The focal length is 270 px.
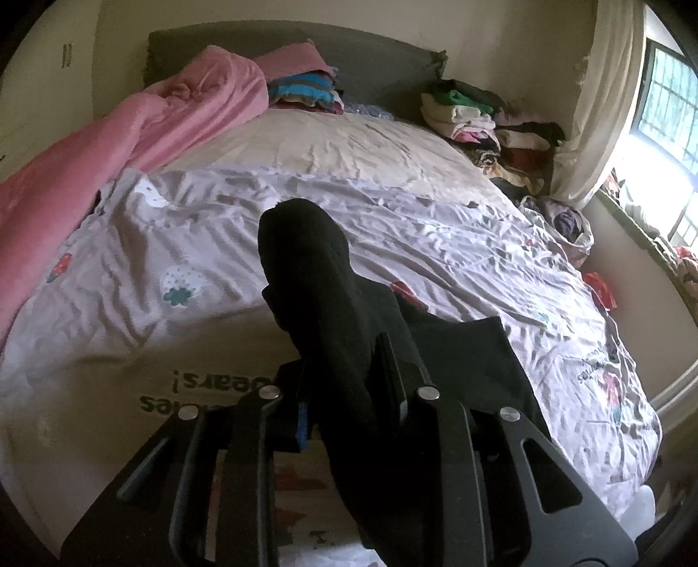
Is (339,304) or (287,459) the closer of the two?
(339,304)

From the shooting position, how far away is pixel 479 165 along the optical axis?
1340 millimetres

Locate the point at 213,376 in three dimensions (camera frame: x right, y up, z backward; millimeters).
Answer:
(-131, -96, -224)

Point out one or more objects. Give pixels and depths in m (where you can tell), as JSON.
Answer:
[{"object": "window", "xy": [663, 109]}, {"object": "pink blanket", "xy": [130, 130]}, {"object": "black sock", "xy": [314, 279], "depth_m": 0.111}, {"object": "pale printed sheet", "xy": [436, 244], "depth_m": 0.473}]

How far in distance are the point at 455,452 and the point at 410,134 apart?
1445 millimetres

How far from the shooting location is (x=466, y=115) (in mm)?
1269

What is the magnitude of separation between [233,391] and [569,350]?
0.512 metres

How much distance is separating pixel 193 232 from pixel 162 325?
0.161 m

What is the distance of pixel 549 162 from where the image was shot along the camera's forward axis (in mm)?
1391

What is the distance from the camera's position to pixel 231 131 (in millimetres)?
818

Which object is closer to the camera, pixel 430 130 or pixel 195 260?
pixel 195 260

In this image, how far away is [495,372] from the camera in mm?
272

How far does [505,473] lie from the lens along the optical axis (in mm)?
44

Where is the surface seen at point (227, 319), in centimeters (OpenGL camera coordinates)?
(-13.2, -4.5, -26.9)

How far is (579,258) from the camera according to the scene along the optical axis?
1.131 m

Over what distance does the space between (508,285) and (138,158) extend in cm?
88.2

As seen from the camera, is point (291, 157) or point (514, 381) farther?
point (291, 157)

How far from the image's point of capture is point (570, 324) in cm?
39.9
